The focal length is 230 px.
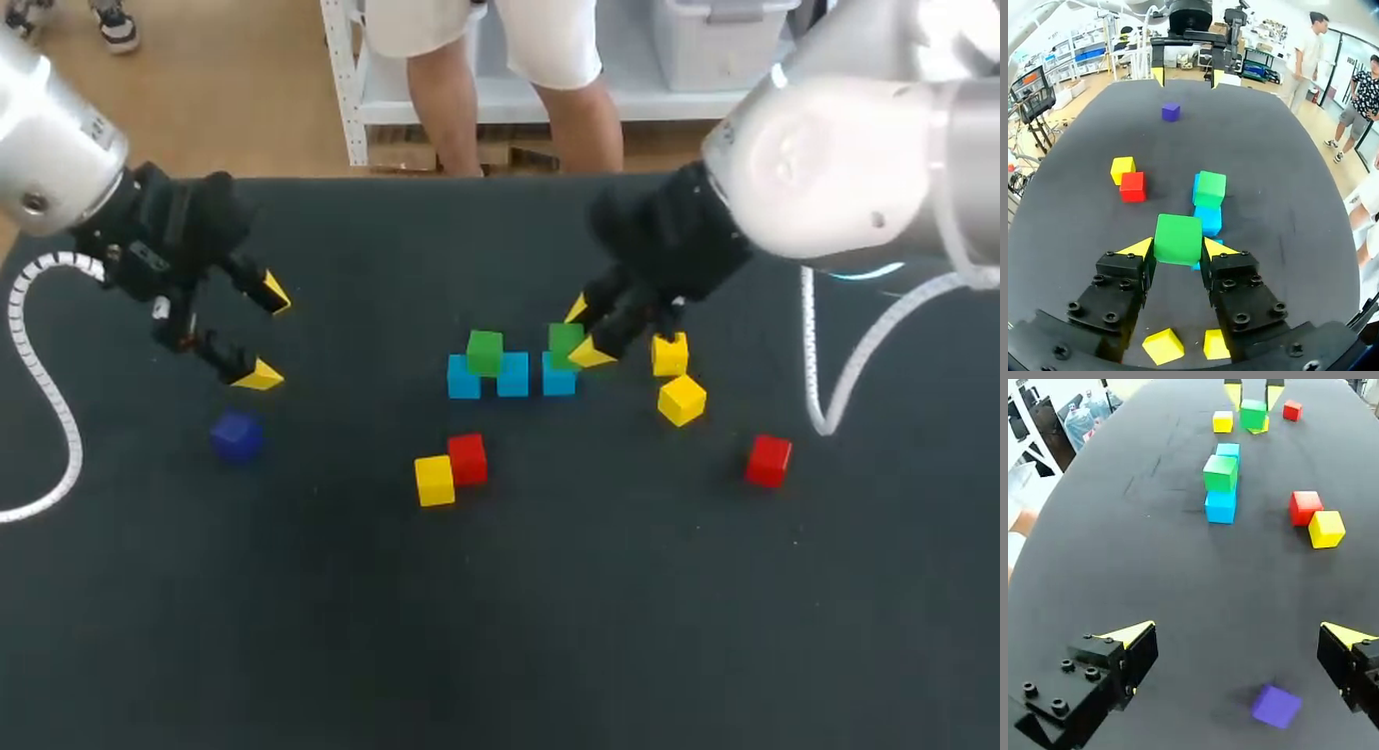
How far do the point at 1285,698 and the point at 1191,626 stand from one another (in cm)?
10.9

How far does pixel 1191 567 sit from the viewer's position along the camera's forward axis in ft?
0.789

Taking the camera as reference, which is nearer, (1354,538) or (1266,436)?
(1354,538)

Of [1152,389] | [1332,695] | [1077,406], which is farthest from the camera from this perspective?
[1077,406]

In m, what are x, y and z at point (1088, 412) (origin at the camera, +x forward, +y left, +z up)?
(1.527, 1.032, 1.301)

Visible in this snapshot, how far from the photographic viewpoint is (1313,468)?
10.79 inches

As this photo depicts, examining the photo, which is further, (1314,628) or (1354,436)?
(1354,436)

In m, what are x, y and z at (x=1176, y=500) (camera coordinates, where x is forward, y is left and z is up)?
(0.286, 0.023, 0.084)

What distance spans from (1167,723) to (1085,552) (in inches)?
8.84

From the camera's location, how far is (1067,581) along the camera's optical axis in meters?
0.262

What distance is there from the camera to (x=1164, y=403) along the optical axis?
443 mm

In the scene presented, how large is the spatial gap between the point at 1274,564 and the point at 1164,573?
117 mm

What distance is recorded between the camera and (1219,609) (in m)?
0.215

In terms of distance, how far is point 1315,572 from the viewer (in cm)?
21.1

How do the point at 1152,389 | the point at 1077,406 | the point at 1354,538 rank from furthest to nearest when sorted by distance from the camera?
the point at 1077,406 > the point at 1152,389 > the point at 1354,538

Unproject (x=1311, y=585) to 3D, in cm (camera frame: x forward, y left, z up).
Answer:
(20.7, -11.9, -2.3)

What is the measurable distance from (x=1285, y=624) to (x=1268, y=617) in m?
0.018

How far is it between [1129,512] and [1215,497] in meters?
0.124

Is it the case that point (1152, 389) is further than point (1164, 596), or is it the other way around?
point (1152, 389)

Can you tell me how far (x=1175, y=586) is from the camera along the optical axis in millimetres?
235

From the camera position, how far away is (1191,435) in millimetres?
352

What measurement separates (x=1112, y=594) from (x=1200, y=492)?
0.169 meters

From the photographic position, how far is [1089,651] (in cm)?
7.0
